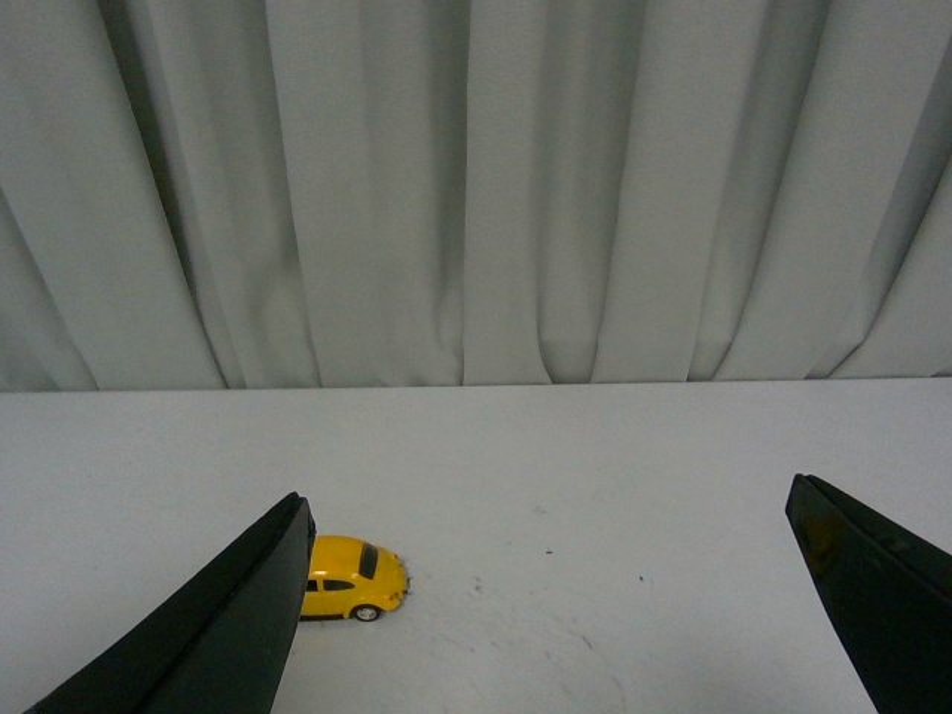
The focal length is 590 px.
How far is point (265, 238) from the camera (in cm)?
50.2
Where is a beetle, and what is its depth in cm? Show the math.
Position in the image: (354, 577)
Edge pixels: (354, 618), (359, 538)
Size in pixels = √((359 − 354)² + (618 − 538)²) = 80 px
Physical size ≈ 5.1 cm
Distance = focal length × physical size ÷ size in pixels = 590 × 5.1 ÷ 80 = 37.6 cm
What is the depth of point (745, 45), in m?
0.397
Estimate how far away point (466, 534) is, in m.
0.438
